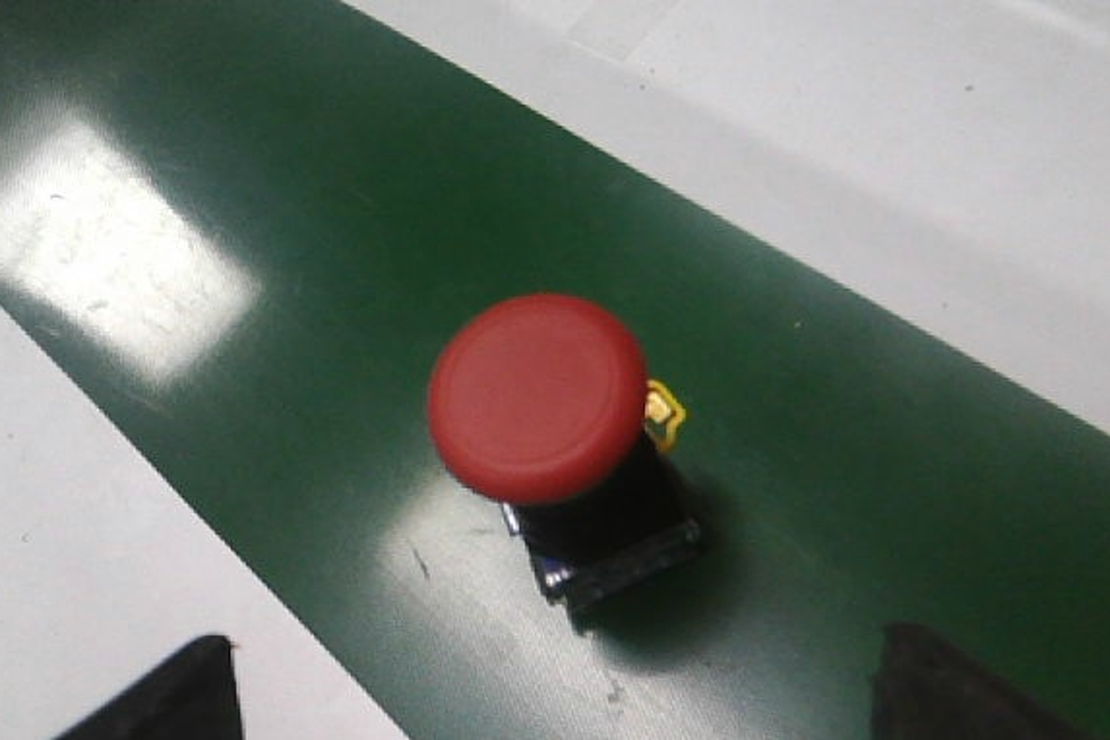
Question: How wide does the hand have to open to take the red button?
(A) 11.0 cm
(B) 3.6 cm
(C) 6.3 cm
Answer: B

